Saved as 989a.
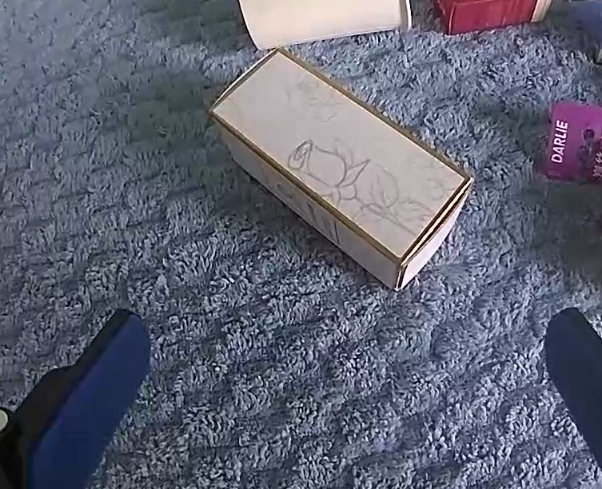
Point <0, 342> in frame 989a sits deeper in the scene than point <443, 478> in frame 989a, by 5 cm.
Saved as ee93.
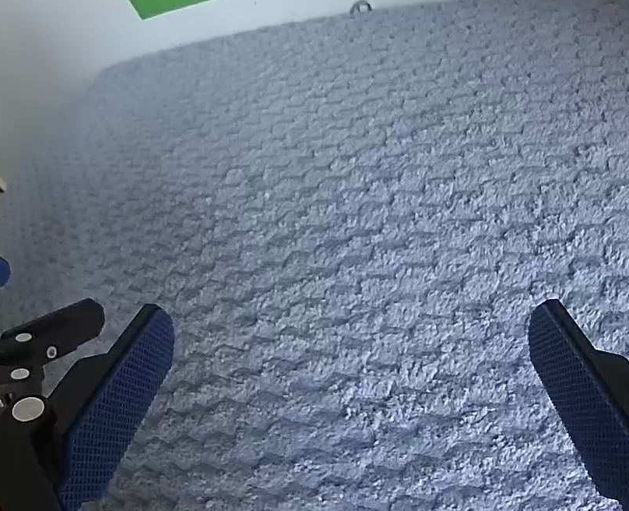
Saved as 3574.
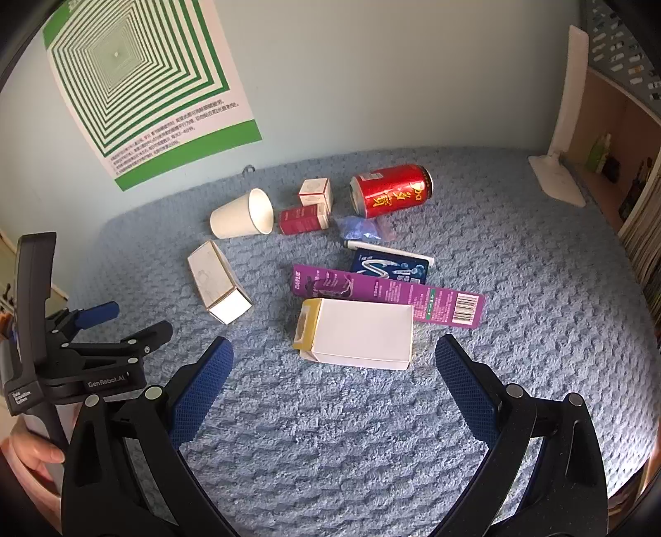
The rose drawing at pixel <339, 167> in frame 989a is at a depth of 20 cm.
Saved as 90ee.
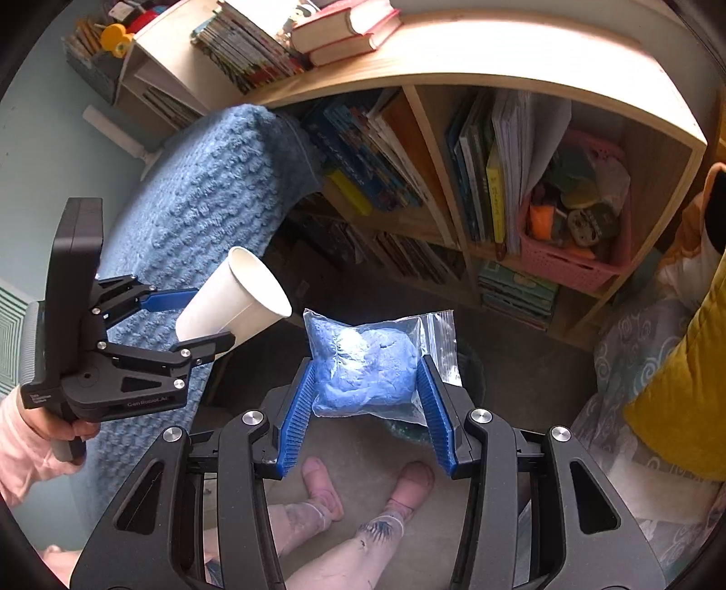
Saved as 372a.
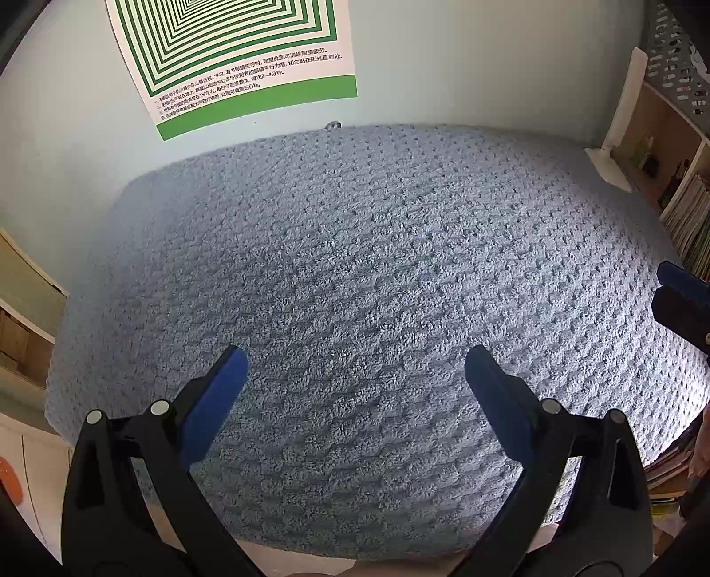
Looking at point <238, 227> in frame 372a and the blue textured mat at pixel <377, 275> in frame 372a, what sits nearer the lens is the blue textured mat at pixel <377, 275> in frame 372a.
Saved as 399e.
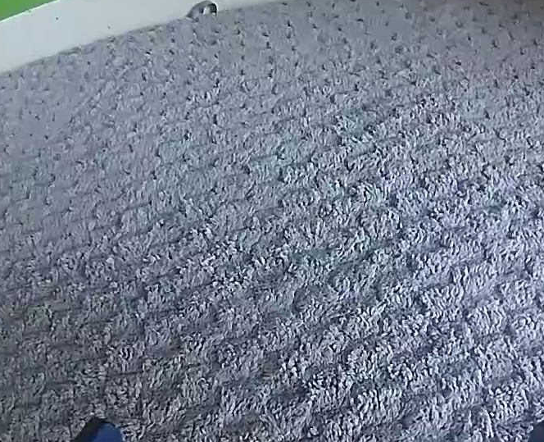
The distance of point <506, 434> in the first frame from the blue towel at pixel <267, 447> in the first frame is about 11 cm.
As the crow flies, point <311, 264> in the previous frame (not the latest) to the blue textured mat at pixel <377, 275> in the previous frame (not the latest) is 8 cm.
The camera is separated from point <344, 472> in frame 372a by 21 cm.
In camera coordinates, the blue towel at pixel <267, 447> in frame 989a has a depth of 21 cm.
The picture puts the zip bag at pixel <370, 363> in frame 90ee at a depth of 11 cm.
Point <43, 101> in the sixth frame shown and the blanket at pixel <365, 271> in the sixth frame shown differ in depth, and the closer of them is the blanket at pixel <365, 271> in the sixth frame shown.
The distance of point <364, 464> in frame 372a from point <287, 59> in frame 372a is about 63 cm.
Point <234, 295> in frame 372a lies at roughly 32 cm from the camera.
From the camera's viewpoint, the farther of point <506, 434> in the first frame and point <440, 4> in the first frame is point <440, 4> in the first frame.
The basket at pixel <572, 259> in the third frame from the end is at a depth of 31 cm.
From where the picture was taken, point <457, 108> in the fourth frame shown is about 29 cm away.
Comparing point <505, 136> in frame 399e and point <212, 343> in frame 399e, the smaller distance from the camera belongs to point <212, 343> in frame 399e.
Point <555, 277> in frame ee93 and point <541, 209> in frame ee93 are 6 cm apart.
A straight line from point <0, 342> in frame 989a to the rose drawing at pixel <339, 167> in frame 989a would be 21 cm long.
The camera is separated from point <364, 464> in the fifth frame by 21 cm.
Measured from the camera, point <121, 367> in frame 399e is 29 cm away.
